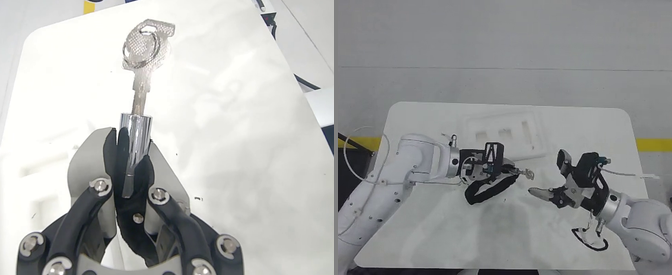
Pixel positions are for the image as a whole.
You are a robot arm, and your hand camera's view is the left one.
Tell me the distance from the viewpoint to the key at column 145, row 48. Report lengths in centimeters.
Depth: 10.3 cm.

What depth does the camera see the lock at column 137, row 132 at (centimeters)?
That's 10.4 cm.

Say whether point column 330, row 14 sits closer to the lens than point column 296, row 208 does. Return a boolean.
false

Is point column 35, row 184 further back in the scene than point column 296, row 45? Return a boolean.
false

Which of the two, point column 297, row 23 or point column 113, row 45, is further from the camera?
Probably point column 297, row 23.

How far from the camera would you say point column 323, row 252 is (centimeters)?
Estimated at 26.6 cm.

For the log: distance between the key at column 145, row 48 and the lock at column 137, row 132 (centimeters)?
Just about 4.5 cm.

